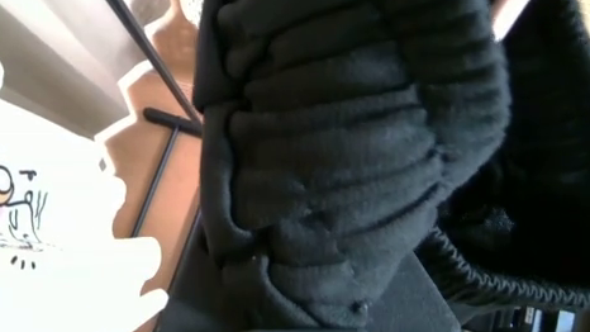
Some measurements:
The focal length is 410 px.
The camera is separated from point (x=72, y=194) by 0.692 metres.
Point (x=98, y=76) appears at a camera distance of 1.070 metres.
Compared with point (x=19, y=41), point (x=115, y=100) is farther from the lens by 0.420 metres.
